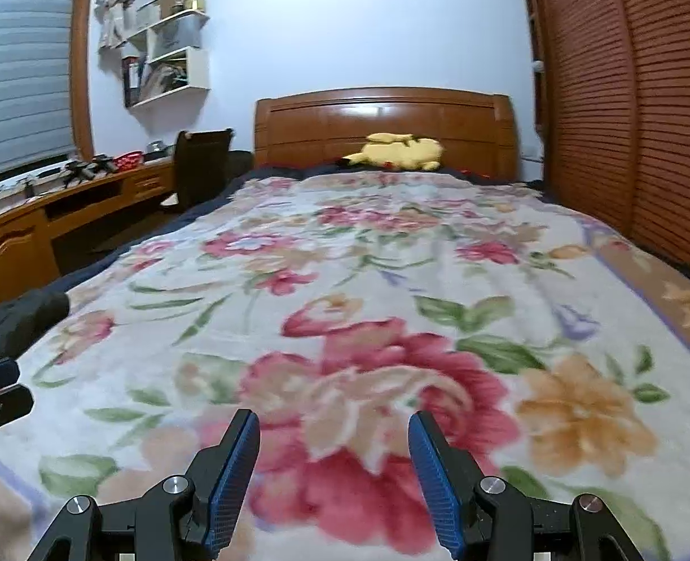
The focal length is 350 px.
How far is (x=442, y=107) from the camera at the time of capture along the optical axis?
1.681 m

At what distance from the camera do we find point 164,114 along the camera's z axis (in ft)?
6.719

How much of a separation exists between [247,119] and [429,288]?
2.070 metres

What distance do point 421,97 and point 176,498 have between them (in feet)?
6.588

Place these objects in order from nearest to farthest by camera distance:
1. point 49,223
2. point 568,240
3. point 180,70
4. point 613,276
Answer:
point 613,276
point 568,240
point 49,223
point 180,70

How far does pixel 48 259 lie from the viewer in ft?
3.458

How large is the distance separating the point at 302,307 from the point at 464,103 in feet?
6.023

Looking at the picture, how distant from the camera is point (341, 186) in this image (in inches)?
49.30

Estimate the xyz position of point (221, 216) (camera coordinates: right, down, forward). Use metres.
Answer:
(-0.293, -0.160, 0.793)

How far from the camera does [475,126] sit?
5.460 feet

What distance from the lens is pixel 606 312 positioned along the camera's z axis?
0.833 ft

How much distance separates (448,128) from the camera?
5.548 feet

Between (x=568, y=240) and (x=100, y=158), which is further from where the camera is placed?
(x=100, y=158)

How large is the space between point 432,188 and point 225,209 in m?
0.637

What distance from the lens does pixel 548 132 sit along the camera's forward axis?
4.151ft

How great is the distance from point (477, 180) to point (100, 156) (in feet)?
6.666

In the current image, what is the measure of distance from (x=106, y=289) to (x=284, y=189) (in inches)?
36.24

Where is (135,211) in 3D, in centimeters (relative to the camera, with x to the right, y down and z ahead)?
(-113.9, -41.6, 165.1)

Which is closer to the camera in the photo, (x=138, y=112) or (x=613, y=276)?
(x=613, y=276)

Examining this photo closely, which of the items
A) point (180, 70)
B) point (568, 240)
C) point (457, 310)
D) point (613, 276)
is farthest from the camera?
point (180, 70)

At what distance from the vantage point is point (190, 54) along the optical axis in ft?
5.589

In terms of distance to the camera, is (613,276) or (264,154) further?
(264,154)

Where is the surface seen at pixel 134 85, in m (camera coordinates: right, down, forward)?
(-1.371, -1.381, 1.762)
